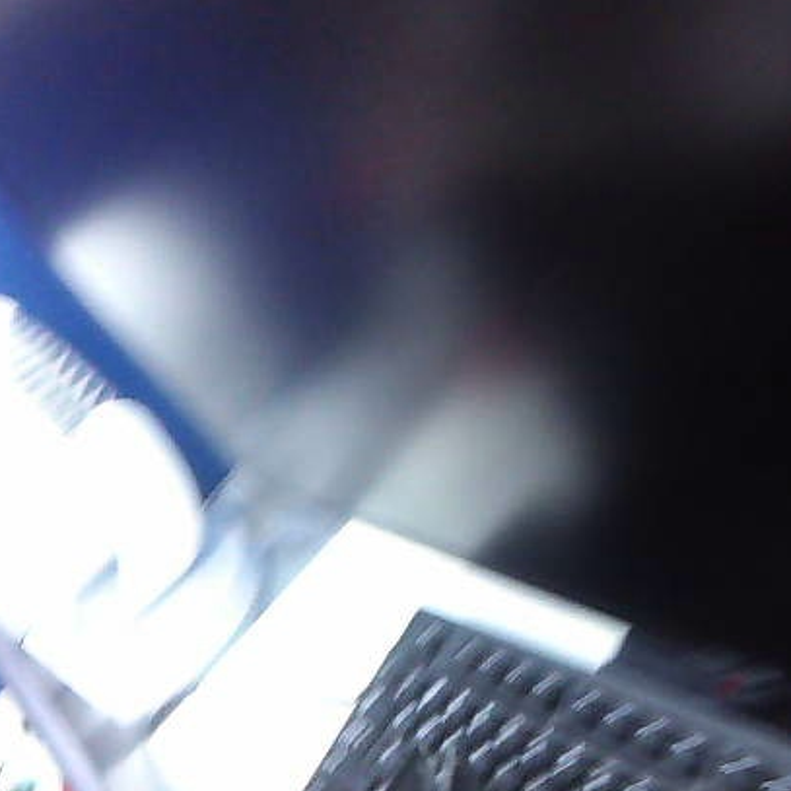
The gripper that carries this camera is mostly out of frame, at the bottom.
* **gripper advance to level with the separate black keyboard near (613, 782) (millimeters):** 198
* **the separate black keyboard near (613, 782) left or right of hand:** right
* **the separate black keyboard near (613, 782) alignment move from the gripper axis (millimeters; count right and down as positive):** 48, 275
